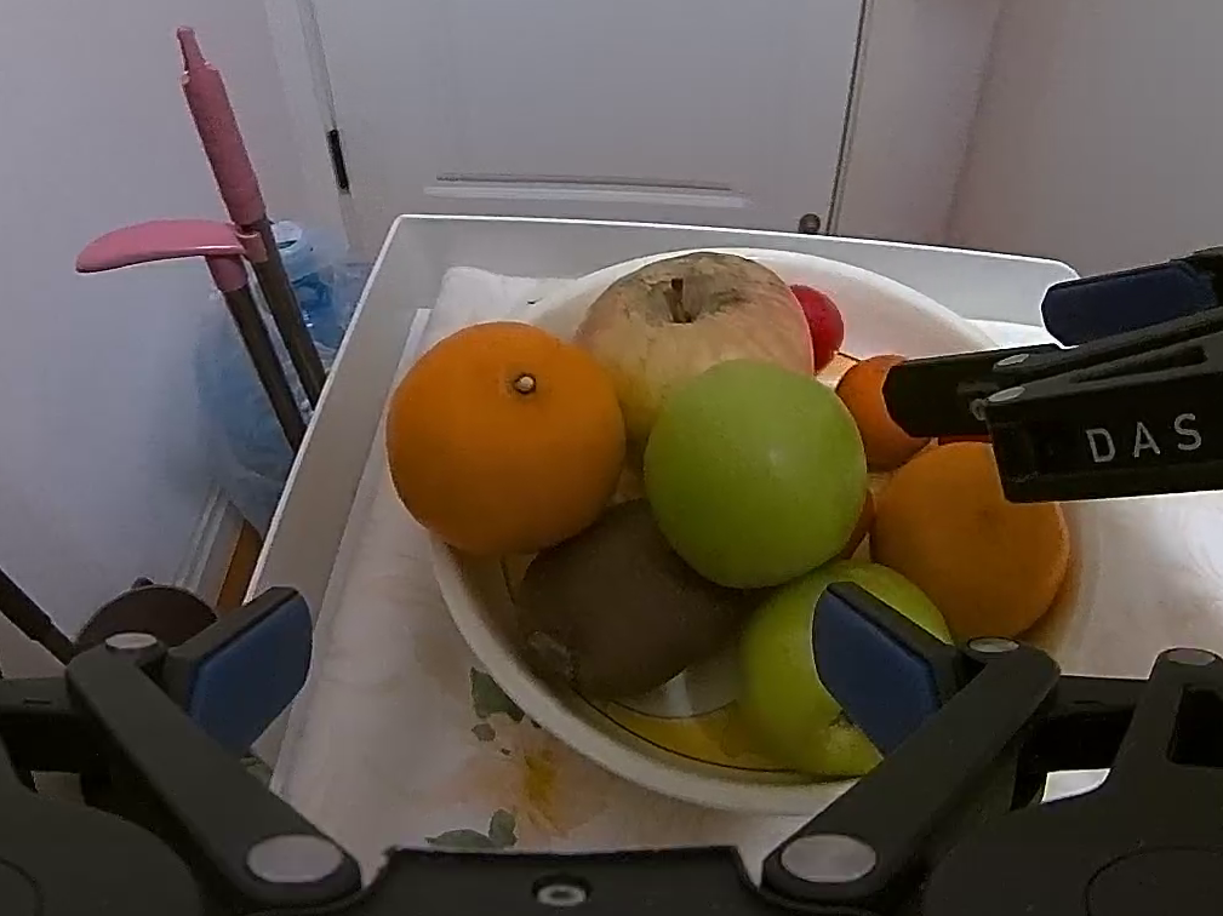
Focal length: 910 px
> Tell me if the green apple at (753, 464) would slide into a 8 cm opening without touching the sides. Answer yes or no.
yes
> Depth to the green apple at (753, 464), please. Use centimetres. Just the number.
19.5
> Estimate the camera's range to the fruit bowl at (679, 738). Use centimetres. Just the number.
22.6
